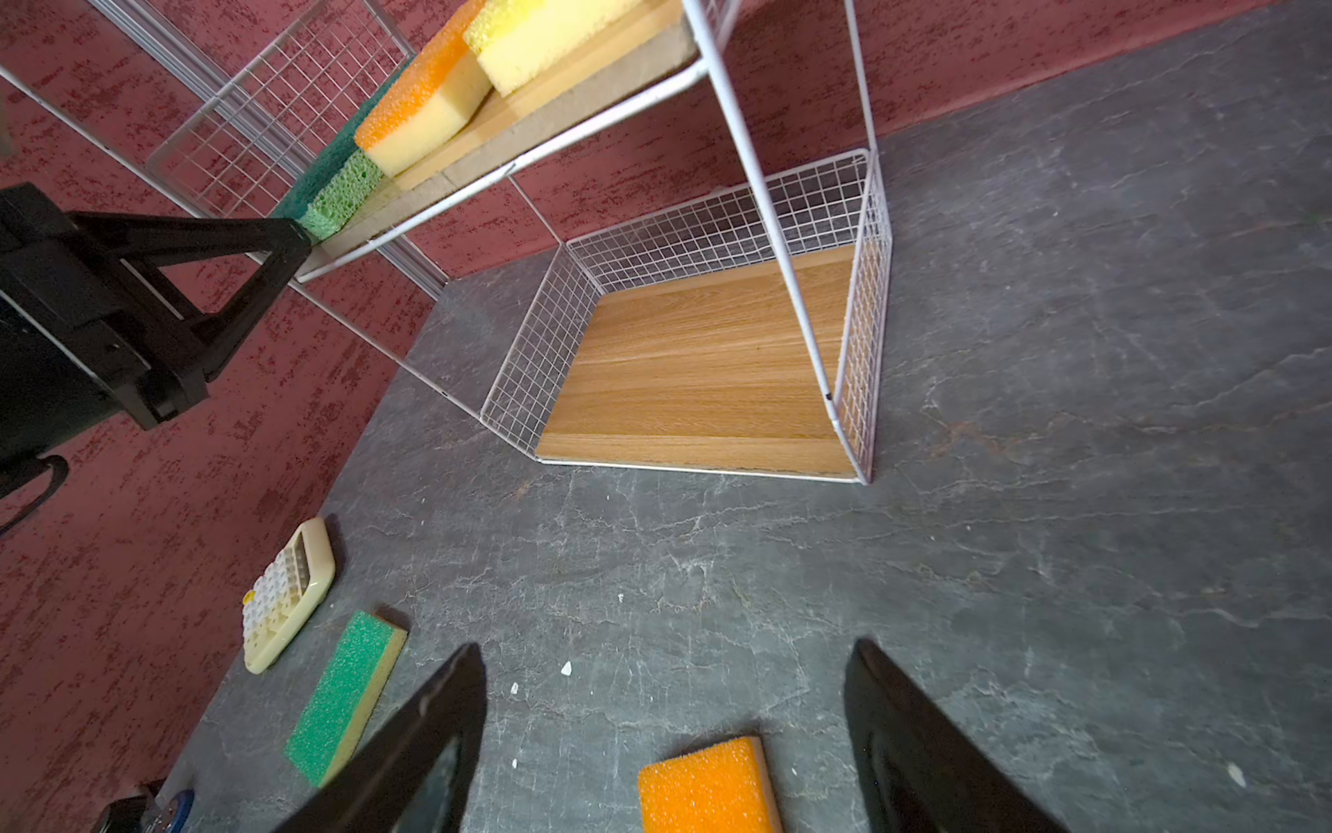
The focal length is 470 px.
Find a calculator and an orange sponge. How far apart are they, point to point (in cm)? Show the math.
Calculator: pixel (284, 597), depth ≈ 53.1 cm
Orange sponge: pixel (705, 791), depth ≈ 23.7 cm
Difference in the image plane ≈ 44.9 cm
Depth difference = 53.1 - 23.7 = 29.4 cm
Distance = √(difference in the image plane² + depth difference²) = √(44.9² + 29.4²) = 53.7 cm
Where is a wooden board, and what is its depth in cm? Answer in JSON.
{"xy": [691, 389], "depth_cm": 38.7}
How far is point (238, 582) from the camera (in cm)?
62.5
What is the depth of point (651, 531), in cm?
35.6
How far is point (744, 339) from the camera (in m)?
0.39
